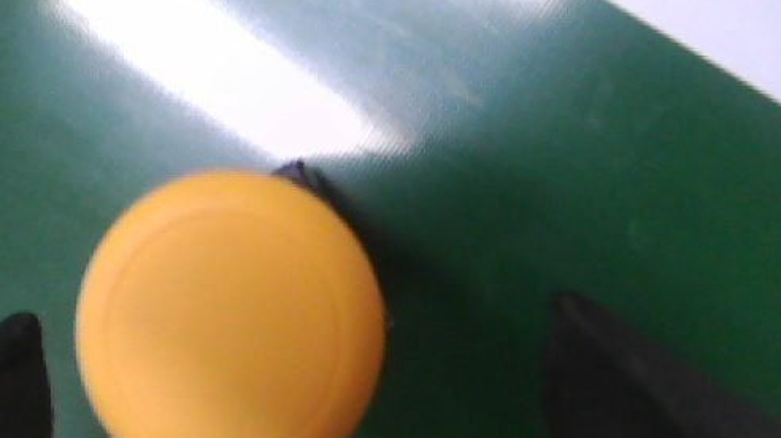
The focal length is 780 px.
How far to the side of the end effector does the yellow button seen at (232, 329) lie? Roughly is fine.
left by 1 cm

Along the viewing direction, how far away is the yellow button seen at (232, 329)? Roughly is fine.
roughly 10 cm

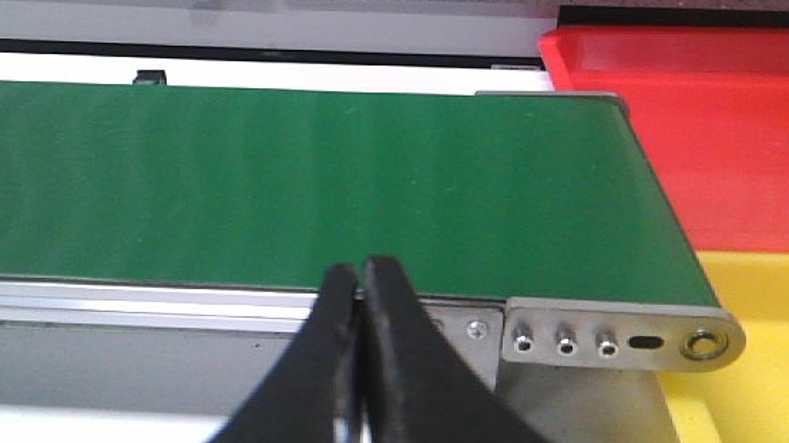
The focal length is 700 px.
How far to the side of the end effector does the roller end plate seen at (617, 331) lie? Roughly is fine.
right by 9 cm

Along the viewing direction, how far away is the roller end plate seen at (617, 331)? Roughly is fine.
roughly 24 cm

